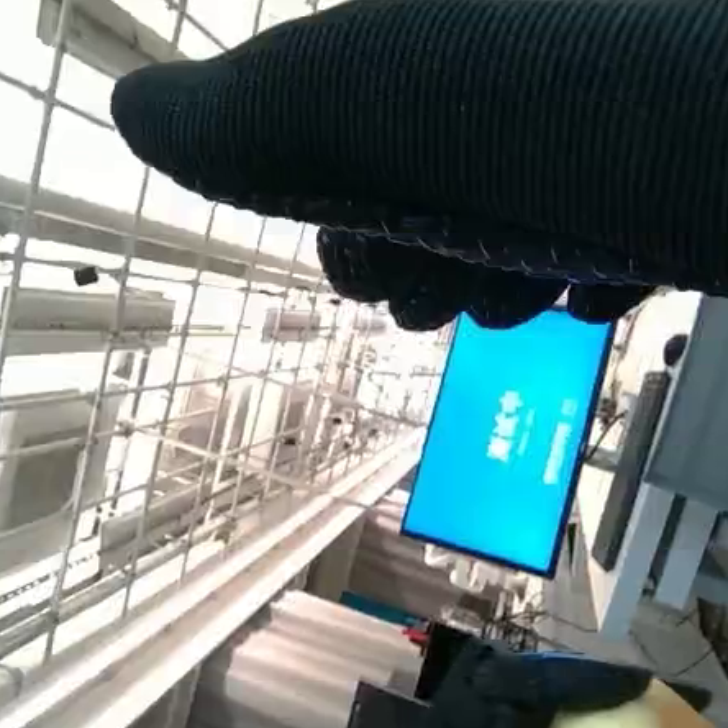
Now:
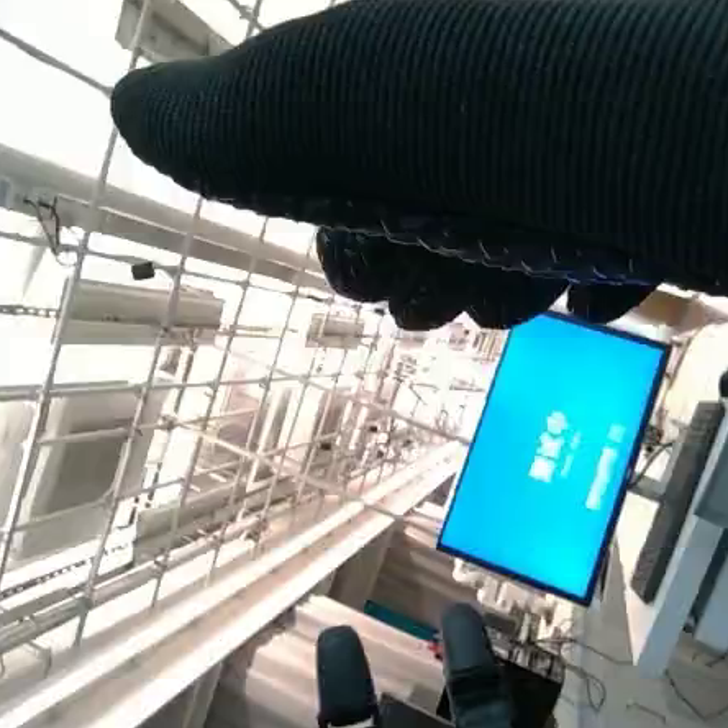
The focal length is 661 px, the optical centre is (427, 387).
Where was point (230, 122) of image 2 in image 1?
on the gripper
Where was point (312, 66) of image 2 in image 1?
on the gripper
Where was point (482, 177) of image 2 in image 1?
on the gripper
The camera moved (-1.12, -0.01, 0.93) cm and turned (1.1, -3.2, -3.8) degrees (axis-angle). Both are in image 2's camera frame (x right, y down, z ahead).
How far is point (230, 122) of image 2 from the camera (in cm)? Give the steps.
In image 1: it moves with the camera, so can't triangulate
Estimated depth ≈ 6.7 cm
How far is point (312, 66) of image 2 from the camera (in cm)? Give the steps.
In image 1: it moves with the camera, so can't triangulate
Estimated depth ≈ 6.3 cm
